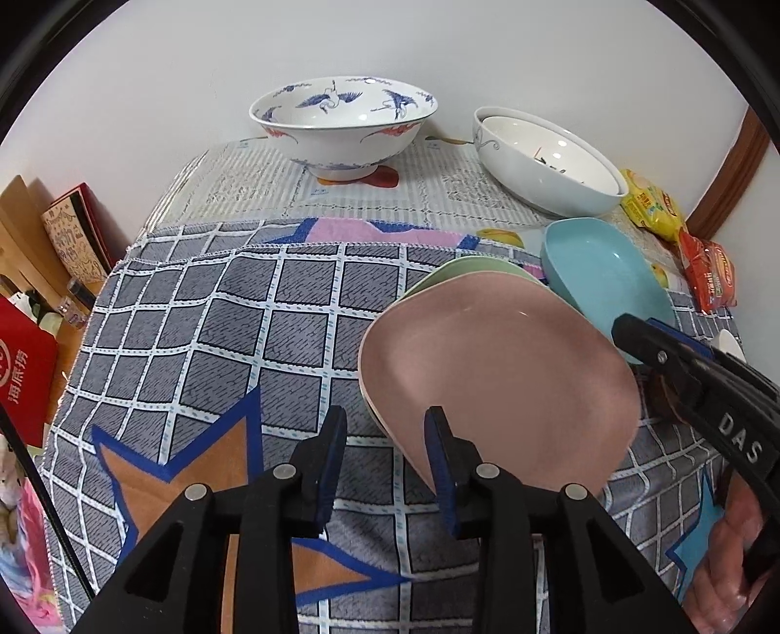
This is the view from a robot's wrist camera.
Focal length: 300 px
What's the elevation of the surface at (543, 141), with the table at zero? It's 47 mm up.
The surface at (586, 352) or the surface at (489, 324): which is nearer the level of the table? It's the surface at (489, 324).
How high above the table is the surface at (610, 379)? It's 41 mm up.
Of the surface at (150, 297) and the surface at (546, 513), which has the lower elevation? It's the surface at (150, 297).
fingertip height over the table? I'd estimate 26 mm.
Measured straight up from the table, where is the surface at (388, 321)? Its height is 25 mm.
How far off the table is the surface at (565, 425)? Its height is 17 mm.
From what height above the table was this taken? It's 156 mm up.
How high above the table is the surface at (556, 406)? It's 17 mm up.
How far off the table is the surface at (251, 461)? It's 0 mm up.
